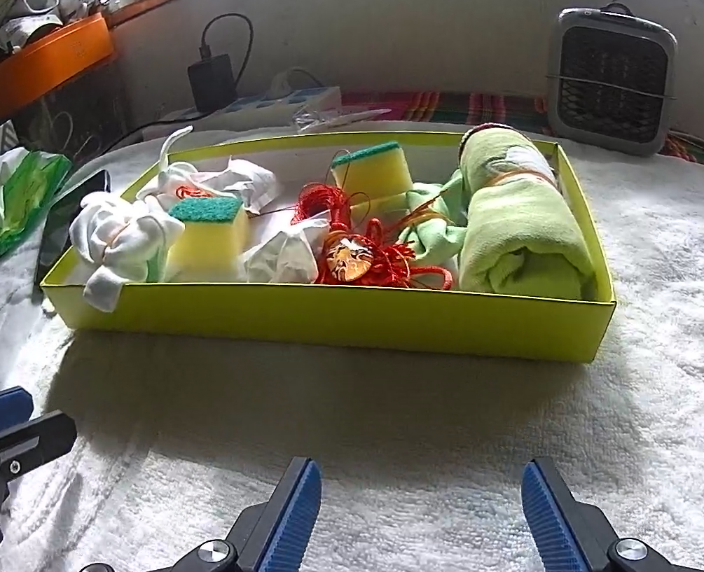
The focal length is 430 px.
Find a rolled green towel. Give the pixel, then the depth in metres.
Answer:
[518,223], 0.151 metres

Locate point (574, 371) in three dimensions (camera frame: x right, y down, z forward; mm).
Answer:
(86, 32, 149)

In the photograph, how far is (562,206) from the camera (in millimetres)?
163

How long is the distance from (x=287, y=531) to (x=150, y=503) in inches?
3.36

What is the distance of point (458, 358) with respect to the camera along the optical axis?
0.534 ft

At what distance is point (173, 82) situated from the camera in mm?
582

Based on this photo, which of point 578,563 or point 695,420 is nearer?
point 578,563

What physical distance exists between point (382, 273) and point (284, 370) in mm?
57

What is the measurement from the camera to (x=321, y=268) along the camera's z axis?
0.194 metres

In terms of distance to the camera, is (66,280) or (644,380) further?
(66,280)

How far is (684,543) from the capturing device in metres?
0.088

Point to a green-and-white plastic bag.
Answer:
(24,195)

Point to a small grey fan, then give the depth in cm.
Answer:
(612,90), 29.6 cm

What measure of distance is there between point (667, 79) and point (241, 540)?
0.411 meters

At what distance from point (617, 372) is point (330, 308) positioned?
0.116 m

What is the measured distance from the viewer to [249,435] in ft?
0.500

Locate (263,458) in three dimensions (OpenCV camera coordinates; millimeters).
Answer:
(-33, 60, 144)

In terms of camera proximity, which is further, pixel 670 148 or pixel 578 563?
pixel 670 148

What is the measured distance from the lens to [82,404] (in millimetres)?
177

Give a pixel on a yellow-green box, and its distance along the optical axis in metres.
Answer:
(350, 322), 0.161 metres

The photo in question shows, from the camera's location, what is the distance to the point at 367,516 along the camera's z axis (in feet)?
0.400
